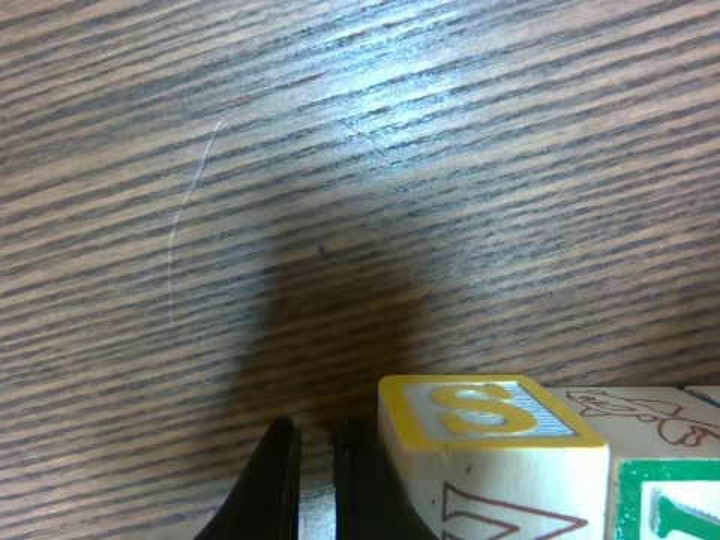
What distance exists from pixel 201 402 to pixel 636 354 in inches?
3.49

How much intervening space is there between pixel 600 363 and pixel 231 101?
0.090m

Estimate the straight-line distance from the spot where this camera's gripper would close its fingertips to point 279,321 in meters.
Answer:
0.024

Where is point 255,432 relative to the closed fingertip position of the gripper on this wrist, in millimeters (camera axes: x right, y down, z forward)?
(-12, 0, 6)

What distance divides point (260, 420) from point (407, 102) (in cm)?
7.1

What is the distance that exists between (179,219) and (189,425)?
1.70 inches

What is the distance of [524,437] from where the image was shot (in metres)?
0.073

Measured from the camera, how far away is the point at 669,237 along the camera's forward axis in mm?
100

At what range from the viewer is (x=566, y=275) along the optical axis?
100 mm

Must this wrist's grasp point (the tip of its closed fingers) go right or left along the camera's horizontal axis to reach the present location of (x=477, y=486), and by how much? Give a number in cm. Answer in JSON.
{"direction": "right", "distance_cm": 2.7}

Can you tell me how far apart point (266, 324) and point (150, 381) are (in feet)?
0.091

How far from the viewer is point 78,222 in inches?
3.72

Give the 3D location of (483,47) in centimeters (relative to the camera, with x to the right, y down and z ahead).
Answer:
(2.3, -4.2, 9.5)

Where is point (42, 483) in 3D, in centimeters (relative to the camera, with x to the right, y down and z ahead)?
(-7.0, 4.7, 10.0)

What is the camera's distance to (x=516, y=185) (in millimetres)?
98

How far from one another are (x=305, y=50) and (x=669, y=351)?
93 millimetres

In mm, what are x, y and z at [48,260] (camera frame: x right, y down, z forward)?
(-65, -2, 95)

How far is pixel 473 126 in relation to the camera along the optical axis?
3.78 inches

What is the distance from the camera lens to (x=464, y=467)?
69 millimetres

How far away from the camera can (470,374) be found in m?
0.101

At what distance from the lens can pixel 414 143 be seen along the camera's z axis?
0.096 meters
